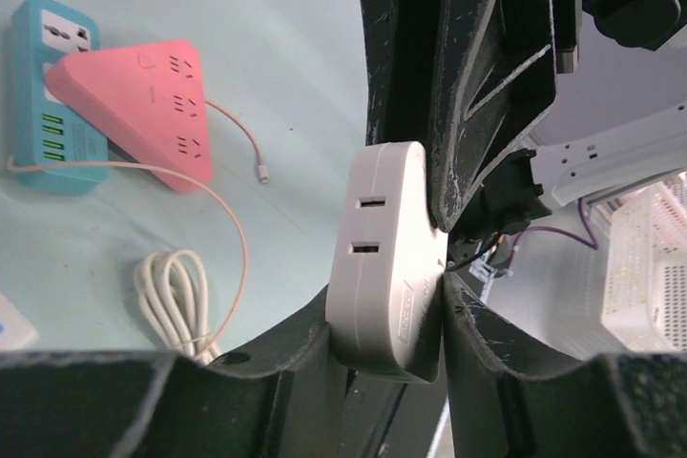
(1) Would the pink power strip need to move right or left in this photo to end up aligned with the gripper?
Solution: Right.
(2) The pink power strip is the target. Does the adapter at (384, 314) need to go farther from the camera or closer to it to reach it? Answer with one word.
Solution: Farther.
(3) When the adapter is moved to the pink power strip, does it go right or left in the photo?
Solution: Left.
(4) Which vertical direction in the image is the pink power strip from the adapter? Answer up or down.
Solution: Up.
